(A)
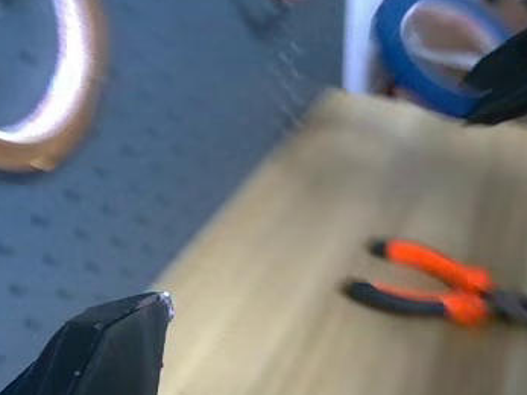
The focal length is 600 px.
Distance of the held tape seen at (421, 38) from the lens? Roughly 366 millimetres
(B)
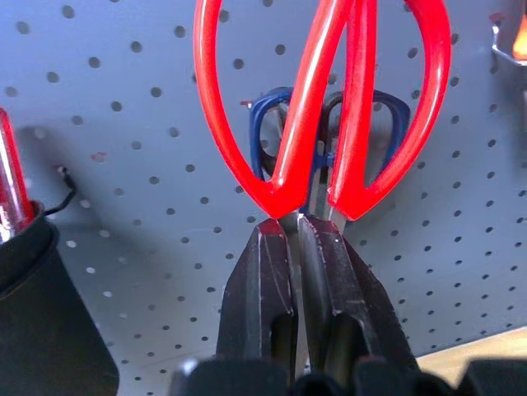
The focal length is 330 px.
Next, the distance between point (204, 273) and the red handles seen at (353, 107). Roughly 187 millimetres
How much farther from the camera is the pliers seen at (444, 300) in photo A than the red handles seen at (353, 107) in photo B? 271 millimetres
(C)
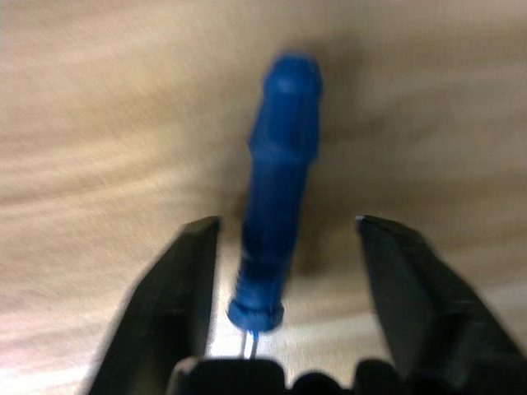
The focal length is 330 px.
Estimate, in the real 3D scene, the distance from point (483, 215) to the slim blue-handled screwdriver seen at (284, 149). Roughly 82 millimetres
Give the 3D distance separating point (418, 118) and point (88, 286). Roughly 140 millimetres
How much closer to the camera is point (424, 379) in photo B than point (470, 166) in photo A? 470 millimetres
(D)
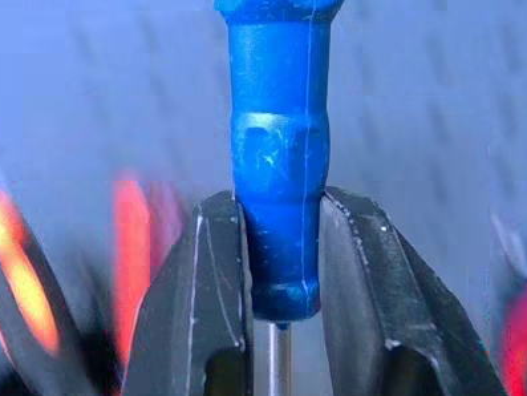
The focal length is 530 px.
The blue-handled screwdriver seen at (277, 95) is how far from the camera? Roughly 89 millimetres
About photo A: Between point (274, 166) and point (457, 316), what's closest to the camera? Point (457, 316)
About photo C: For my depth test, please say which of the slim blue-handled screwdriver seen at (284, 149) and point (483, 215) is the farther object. Point (483, 215)
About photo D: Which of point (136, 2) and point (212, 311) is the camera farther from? Point (136, 2)
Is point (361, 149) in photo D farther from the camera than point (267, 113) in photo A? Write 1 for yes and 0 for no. 0
